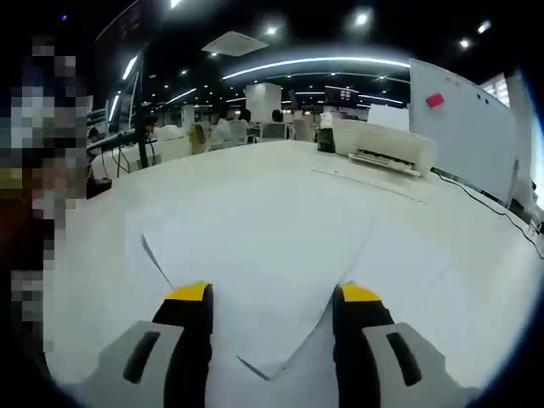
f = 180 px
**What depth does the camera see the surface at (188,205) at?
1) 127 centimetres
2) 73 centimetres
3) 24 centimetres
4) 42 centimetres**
3)

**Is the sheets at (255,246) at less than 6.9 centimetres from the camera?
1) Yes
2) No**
2)

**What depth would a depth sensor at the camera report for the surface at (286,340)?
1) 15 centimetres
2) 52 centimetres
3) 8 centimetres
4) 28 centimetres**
3)

